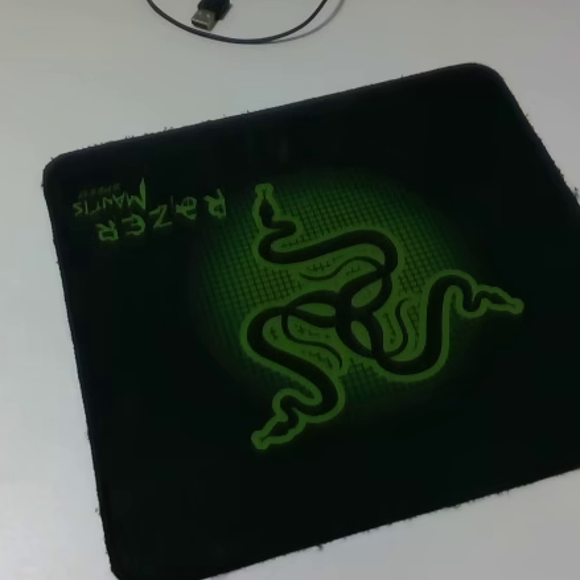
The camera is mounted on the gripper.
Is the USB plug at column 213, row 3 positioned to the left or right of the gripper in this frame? left
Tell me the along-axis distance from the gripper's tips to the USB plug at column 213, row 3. 44.5 cm
